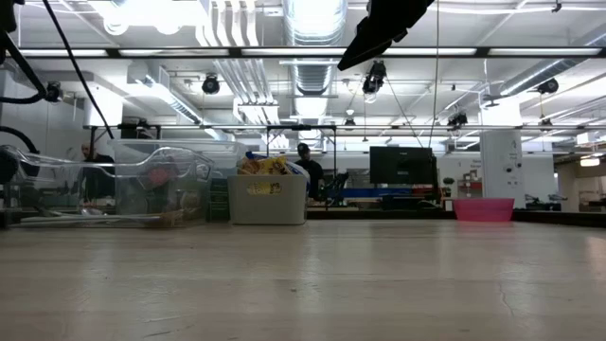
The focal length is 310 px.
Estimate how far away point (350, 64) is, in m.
0.490
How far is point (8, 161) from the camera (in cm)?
27.2
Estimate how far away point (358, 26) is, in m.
0.489
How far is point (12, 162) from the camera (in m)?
0.279
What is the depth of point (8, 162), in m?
0.274
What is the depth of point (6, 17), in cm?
23.2
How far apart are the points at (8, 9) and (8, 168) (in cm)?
13.4
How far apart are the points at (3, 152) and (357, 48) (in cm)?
38.3
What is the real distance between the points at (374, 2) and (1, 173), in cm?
42.3
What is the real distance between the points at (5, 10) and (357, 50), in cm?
34.3
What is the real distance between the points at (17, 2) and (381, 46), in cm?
47.1
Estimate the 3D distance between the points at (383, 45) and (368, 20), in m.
0.150
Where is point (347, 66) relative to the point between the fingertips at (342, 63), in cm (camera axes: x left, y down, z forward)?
-1.4, -0.9, 3.8
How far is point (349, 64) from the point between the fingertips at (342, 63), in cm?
4.3
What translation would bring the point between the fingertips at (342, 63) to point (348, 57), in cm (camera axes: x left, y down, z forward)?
-0.3, 0.6, -4.3
